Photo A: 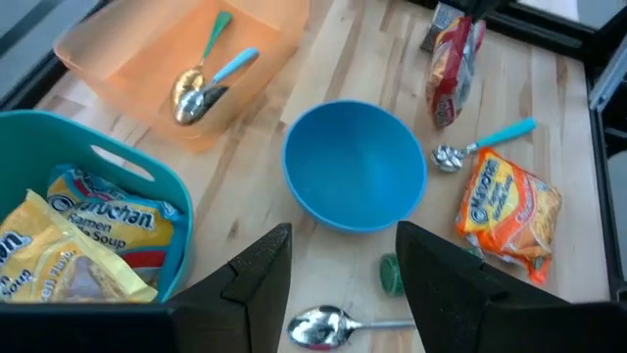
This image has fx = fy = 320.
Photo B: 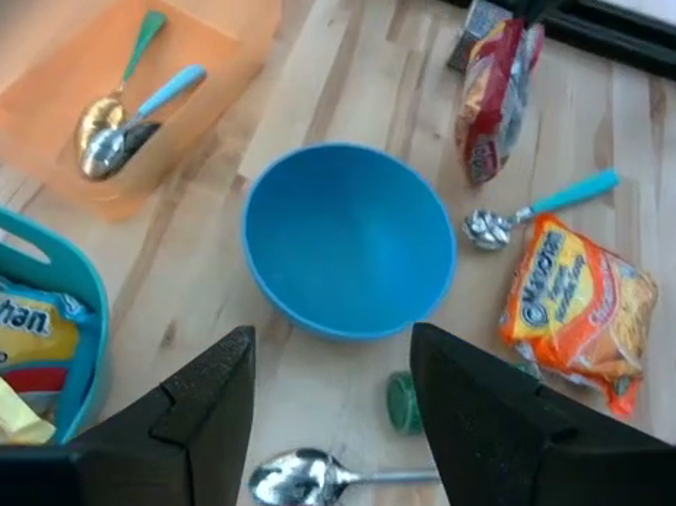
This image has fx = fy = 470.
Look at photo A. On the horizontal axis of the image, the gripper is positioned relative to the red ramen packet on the left.
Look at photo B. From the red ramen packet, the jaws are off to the left as seen in the photo.
